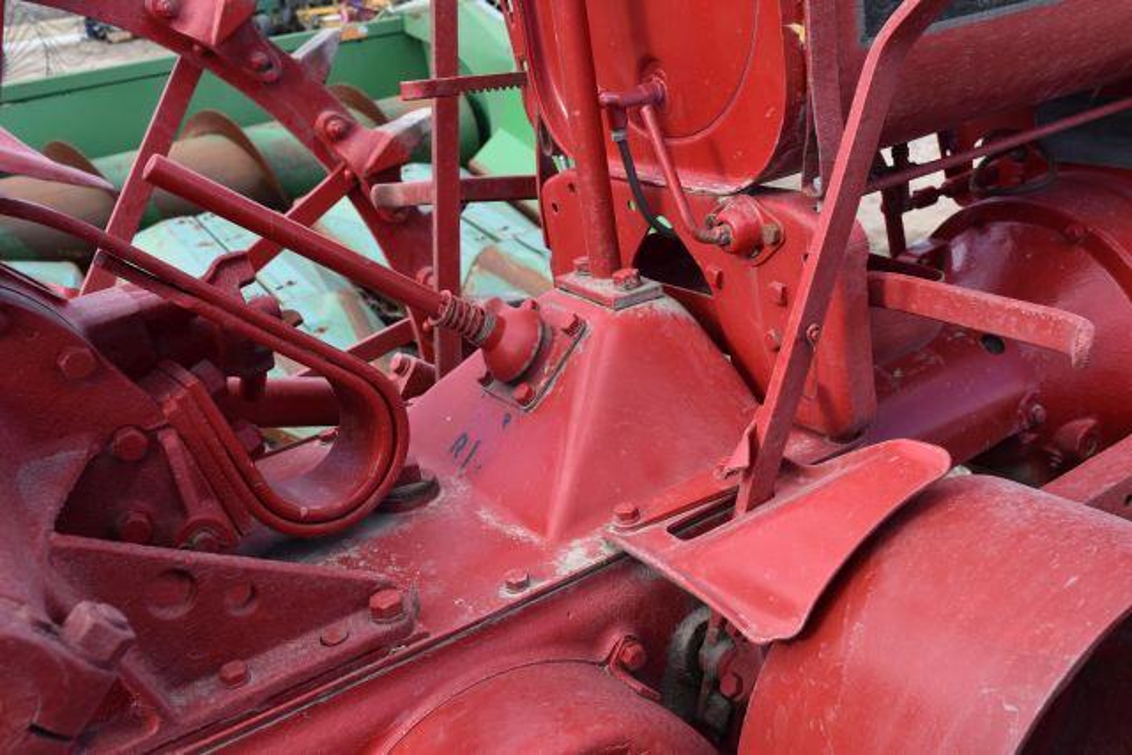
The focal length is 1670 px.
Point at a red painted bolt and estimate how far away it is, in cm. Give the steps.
Location: (98, 632)
Edge pixels: (68, 614), (128, 649)
Apparent size = sqrt((128 - 68)**2 + (649 - 614)**2) = 69 px
Physical size ~ 4.0 cm
Depth = focal length * physical size / apparent size = 1670 * 4.0 / 69 = 96.8 cm
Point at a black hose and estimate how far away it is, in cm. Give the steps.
Location: (635, 184)
Edge pixels: (614, 129), (664, 236)
Apparent size = sqrt((664 - 614)**2 + (236 - 129)**2) = 118 px
Physical size ~ 9.5 cm
Depth = focal length * physical size / apparent size = 1670 * 9.5 / 118 = 134.4 cm
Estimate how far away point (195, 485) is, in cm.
117.0
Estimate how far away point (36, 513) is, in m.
1.071
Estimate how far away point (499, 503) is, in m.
1.314
